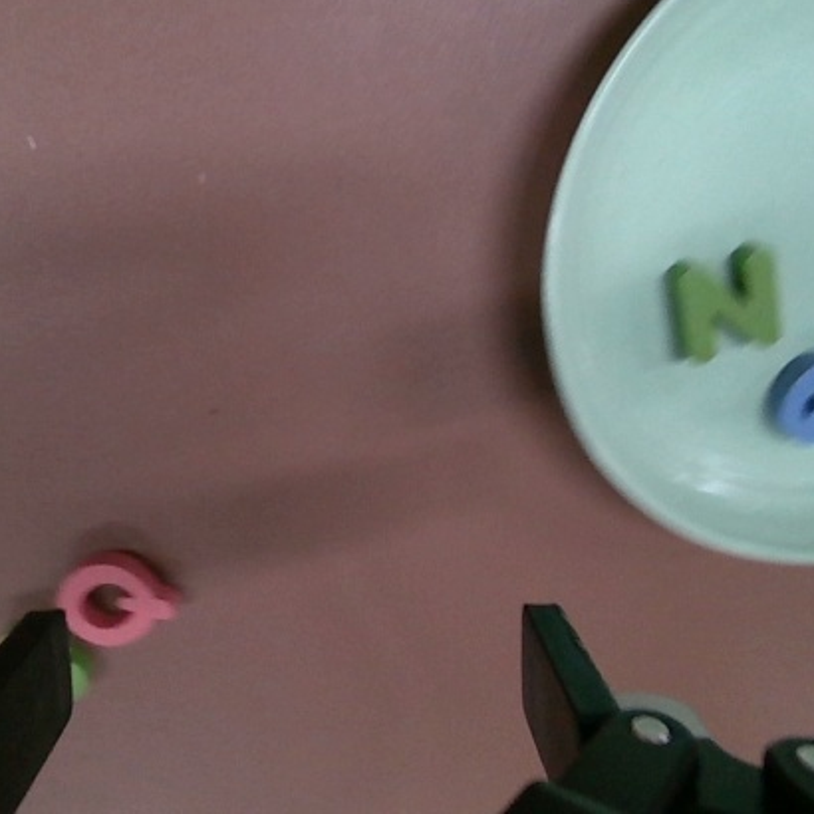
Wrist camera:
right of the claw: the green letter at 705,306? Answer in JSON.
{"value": true}
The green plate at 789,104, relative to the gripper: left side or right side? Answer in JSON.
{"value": "right"}
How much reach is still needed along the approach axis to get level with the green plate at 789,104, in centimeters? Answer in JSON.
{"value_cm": 7.2}
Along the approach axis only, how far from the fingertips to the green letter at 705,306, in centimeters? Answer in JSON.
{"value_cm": 7.6}
